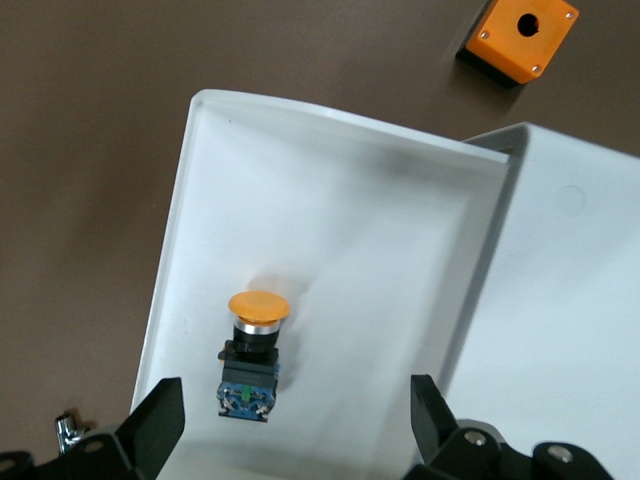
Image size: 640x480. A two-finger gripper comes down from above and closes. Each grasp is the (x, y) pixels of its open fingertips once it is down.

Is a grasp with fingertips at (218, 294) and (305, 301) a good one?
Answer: Yes

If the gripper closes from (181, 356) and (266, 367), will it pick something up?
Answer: No

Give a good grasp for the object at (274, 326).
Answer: [[210, 343], [298, 355]]

